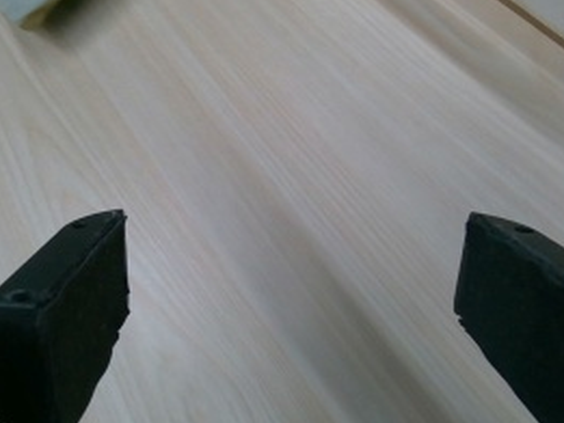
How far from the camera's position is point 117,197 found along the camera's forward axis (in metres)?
0.185

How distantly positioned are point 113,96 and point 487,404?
180 millimetres

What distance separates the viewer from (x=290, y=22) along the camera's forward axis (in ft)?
0.634

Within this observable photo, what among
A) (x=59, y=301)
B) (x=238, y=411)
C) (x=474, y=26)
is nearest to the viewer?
(x=59, y=301)

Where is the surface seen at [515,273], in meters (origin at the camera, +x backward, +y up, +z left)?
(-0.086, -0.011, -0.041)

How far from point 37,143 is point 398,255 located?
0.157 meters

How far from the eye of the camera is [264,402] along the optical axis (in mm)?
156

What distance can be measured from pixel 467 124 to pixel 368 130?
0.034 metres

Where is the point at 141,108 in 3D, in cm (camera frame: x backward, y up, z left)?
(-19.4, 4.3, 6.0)

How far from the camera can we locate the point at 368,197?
16.9cm

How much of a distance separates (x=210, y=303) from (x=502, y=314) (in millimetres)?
103

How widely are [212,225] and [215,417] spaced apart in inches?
2.62

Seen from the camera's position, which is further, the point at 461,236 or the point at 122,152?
the point at 122,152

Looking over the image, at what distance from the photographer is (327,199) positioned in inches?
6.75

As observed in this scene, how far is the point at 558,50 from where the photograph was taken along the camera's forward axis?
173 millimetres

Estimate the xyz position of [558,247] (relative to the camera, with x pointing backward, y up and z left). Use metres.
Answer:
(-0.086, -0.006, -0.048)

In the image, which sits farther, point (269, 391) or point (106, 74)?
point (106, 74)

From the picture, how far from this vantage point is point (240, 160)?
18.1 centimetres

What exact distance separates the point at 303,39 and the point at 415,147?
6.4 cm

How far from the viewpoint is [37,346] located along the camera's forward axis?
0.062 m

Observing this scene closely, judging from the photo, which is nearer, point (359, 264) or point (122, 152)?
point (359, 264)

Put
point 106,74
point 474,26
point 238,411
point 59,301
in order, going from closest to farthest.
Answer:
point 59,301
point 238,411
point 474,26
point 106,74

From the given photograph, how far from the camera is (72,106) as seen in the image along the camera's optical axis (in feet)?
0.656
